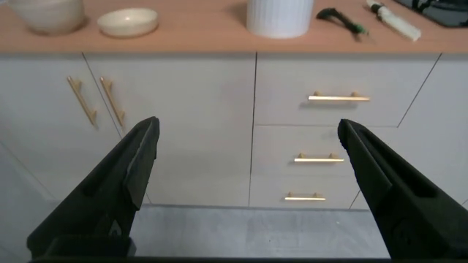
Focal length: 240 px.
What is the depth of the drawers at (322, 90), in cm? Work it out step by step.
Actual size ~ 37.5 cm
Endpoints: (256, 90), (418, 90)
Apparent size = 418 - 256 = 162 px
Depth = focal length * actual size / apparent size = 240 * 37.5 / 162 = 55.6 cm
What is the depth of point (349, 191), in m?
0.838
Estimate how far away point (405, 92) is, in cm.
55.6
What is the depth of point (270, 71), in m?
0.521
